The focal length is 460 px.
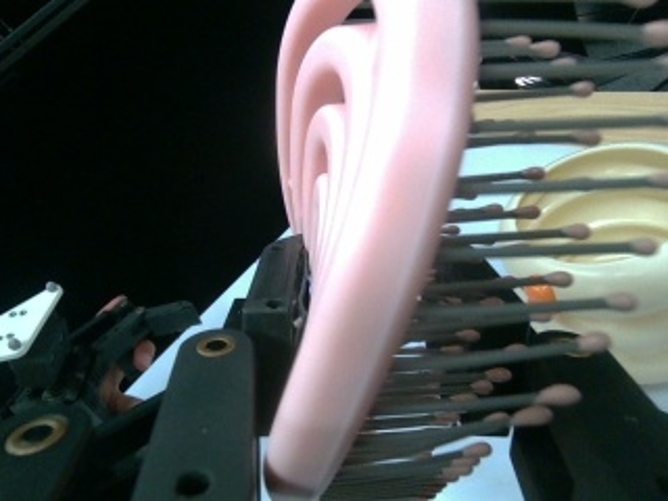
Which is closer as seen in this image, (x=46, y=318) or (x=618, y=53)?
(x=46, y=318)

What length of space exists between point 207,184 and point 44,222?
0.36m

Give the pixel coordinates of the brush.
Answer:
(360, 209)

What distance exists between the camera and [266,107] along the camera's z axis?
1.15m

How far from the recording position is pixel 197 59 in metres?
1.04

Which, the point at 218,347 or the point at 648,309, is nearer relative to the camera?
the point at 218,347

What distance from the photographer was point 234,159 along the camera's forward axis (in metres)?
1.14

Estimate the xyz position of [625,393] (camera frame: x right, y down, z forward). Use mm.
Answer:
(39, 19, 62)

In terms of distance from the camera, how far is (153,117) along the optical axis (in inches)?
40.04

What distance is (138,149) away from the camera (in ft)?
3.34

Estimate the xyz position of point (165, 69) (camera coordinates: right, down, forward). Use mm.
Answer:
(-379, -408, 1008)

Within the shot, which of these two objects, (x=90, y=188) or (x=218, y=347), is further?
(x=90, y=188)

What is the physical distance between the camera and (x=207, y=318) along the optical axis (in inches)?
20.34

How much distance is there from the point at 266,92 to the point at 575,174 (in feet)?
3.30

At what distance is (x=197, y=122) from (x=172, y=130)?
0.06 metres

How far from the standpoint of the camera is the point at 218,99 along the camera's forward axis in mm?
1084

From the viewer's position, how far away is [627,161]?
0.785 ft

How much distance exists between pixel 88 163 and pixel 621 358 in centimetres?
103.1
